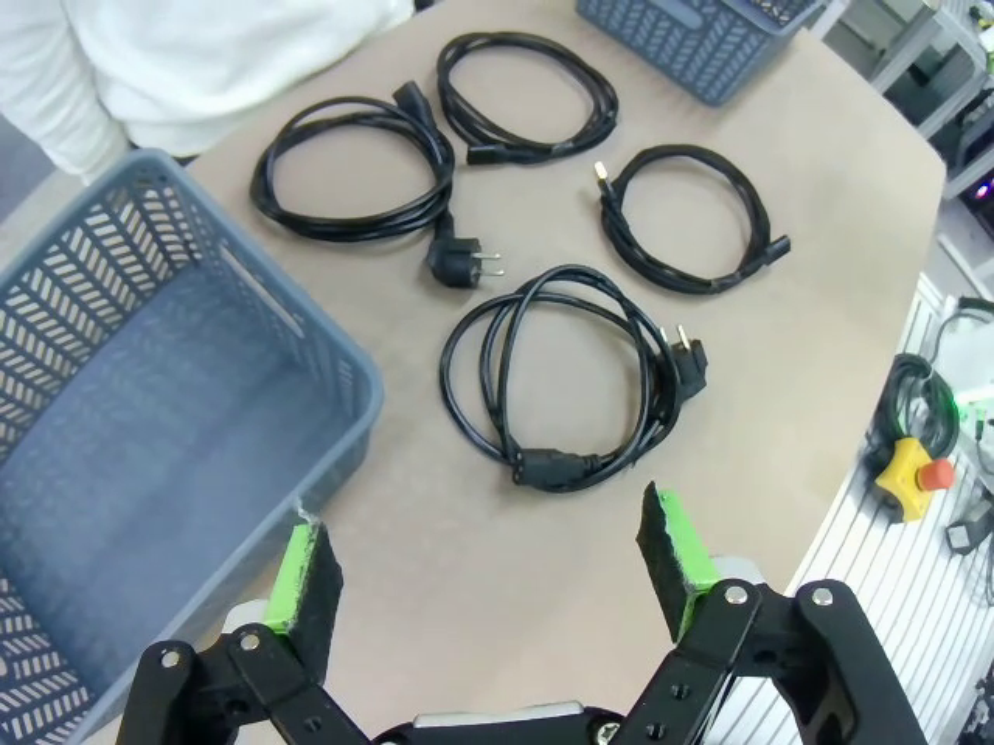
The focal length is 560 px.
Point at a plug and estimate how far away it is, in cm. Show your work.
Position in the image: (454, 259)
Opposite edges: (440, 283), (477, 239)
Size in the image = √((477 − 440)² + (283 − 239)²) = 57 px
True size ≈ 4.1 cm
Depth = focal length × true size ÷ size in the image = 560 × 4.1 ÷ 57 = 40.3 cm
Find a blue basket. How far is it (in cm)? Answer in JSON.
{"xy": [184, 399], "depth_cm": 34.9}
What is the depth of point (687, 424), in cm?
41.2
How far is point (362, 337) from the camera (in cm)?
38.8
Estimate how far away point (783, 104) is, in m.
0.556
